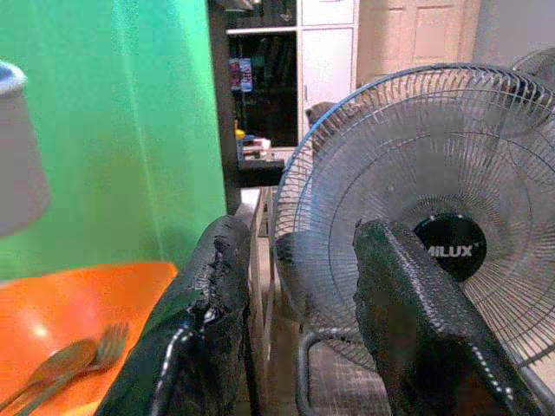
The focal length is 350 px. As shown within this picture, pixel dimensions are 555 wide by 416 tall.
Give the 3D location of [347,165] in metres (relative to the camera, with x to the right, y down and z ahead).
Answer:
(0.087, -0.047, 0.438)

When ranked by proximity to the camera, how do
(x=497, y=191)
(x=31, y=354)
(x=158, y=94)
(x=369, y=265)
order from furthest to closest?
(x=497, y=191) → (x=158, y=94) → (x=31, y=354) → (x=369, y=265)

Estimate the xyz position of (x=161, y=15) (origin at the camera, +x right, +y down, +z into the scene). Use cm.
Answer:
(-11.0, -17.8, 33.2)

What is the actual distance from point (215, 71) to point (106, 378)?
0.296m

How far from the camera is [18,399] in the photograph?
26.9 cm

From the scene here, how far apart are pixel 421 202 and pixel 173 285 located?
0.406 m

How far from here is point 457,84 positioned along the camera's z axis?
1.355 ft

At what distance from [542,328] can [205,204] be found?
459 millimetres

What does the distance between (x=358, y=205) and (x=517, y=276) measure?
21.8cm

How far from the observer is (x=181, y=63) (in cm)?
34.5

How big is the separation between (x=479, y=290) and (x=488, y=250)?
59 millimetres

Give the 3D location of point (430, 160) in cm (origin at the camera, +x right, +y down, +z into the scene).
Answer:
(18.3, -5.1, 42.1)

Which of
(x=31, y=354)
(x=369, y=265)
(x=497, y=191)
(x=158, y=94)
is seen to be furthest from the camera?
(x=497, y=191)

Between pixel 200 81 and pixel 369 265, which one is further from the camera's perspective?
pixel 200 81

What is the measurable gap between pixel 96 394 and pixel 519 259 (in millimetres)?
471

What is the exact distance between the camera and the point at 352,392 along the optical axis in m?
0.576

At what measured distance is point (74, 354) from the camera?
301 millimetres

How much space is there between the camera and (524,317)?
1.498ft

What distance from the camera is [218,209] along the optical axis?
0.386m

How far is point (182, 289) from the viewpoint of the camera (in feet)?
0.219

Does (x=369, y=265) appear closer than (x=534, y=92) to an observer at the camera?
Yes

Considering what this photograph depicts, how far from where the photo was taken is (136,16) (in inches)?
13.17

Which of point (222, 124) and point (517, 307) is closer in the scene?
point (222, 124)
